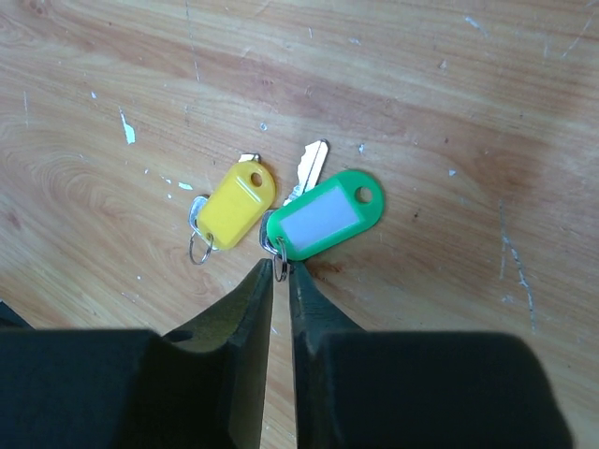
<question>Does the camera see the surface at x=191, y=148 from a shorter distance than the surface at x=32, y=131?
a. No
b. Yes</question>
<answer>b</answer>
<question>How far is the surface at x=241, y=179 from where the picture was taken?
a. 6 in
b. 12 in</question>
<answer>a</answer>
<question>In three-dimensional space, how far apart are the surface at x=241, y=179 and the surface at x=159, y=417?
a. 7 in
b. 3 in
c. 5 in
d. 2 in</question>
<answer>c</answer>
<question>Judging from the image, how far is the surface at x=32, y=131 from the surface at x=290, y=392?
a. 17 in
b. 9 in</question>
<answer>b</answer>
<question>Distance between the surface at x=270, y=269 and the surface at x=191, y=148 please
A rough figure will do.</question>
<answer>3 in.</answer>
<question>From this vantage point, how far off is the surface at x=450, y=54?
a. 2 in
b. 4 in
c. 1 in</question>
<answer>b</answer>
